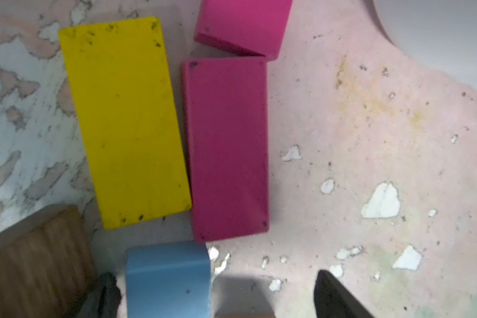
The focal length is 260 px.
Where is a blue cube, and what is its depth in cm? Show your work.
Location: (166, 269)
Edge pixels: (126, 295), (210, 290)
Size in the image = √((210 - 126)² + (295 - 290)²) = 84 px
Real size ≈ 2.9 cm
Depth = focal length · real size / size in the image = 260 · 2.9 / 84 = 9.0 cm
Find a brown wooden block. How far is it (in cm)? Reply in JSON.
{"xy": [27, 272], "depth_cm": 7.5}
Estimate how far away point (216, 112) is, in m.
0.090
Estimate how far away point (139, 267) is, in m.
0.090
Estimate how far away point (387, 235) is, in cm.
12.8
